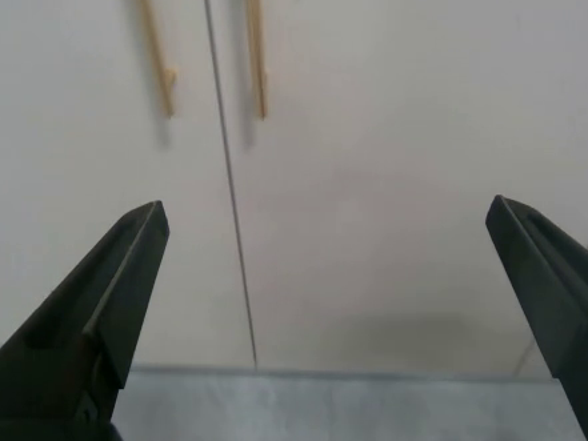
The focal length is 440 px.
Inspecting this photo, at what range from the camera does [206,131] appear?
0.40 m

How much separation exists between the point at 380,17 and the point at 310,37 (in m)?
0.06

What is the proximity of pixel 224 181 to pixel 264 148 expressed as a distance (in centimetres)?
5.8

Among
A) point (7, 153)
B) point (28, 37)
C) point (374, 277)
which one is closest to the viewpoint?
point (28, 37)

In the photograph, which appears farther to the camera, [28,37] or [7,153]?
[7,153]

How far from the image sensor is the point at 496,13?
13.00 inches

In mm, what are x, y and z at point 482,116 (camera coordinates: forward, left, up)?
(386, -168, 93)

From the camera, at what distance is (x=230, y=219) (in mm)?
476

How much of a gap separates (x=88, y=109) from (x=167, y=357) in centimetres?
42.0

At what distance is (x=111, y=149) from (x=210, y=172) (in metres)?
0.10

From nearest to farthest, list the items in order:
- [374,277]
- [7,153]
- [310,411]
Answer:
[7,153], [374,277], [310,411]

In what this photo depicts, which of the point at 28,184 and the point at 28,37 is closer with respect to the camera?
the point at 28,37

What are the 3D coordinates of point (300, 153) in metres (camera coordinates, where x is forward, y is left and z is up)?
(0.418, -0.006, 0.064)

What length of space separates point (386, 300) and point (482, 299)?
0.406 feet

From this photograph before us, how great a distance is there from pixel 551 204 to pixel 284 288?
318mm

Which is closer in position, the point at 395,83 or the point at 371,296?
the point at 395,83

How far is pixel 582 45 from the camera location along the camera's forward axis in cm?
34.4

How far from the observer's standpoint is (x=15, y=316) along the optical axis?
60.0cm

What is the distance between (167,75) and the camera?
0.36 meters

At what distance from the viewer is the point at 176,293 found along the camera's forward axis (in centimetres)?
56.3

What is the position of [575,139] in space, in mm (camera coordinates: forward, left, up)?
(399, -262, 76)

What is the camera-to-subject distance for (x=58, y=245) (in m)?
0.50

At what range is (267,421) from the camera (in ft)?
2.43
